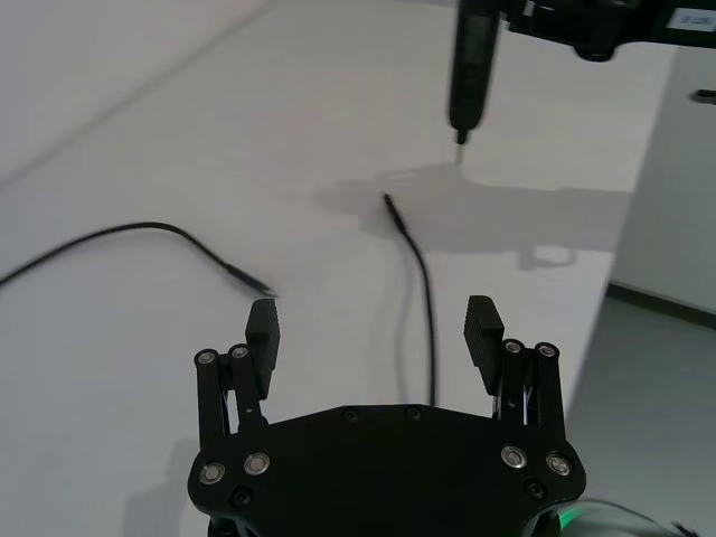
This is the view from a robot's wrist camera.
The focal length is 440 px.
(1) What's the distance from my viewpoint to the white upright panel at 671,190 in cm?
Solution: About 96.2 cm.
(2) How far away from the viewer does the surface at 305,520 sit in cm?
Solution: About 9.0 cm.
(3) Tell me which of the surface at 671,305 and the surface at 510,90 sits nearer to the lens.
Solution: The surface at 510,90.
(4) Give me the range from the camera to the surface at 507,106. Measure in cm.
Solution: About 42.2 cm.
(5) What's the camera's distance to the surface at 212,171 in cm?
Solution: About 40.8 cm.
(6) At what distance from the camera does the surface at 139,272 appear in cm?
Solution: About 33.1 cm.
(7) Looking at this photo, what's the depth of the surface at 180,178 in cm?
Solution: About 40.6 cm.
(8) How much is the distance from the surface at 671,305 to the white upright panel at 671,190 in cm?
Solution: About 39.7 cm.
